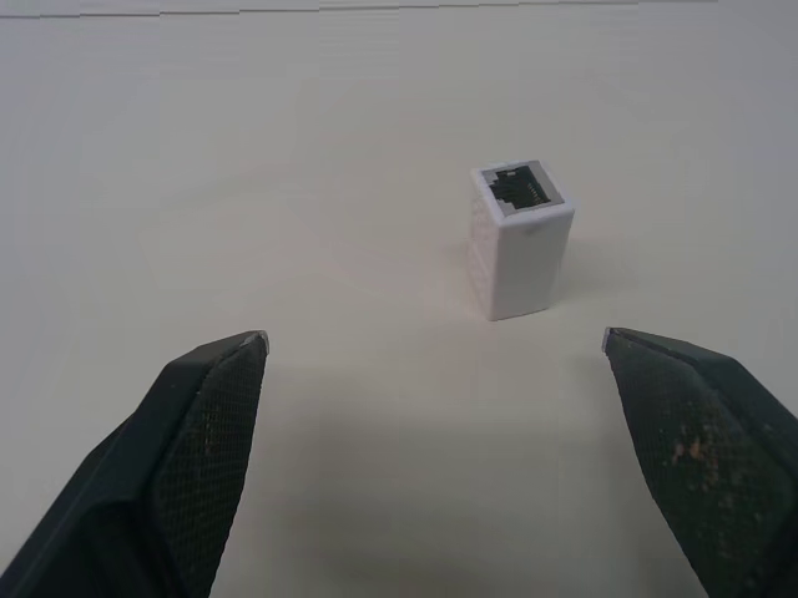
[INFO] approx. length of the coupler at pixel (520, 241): 39 millimeters.
